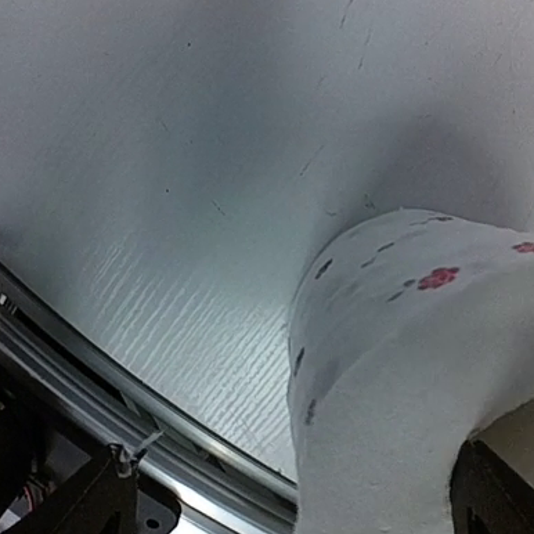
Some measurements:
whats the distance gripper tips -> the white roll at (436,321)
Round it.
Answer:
approx 0.05 m
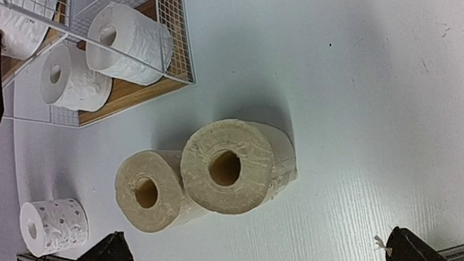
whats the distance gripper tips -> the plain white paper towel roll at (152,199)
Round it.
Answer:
approx 0.32 m
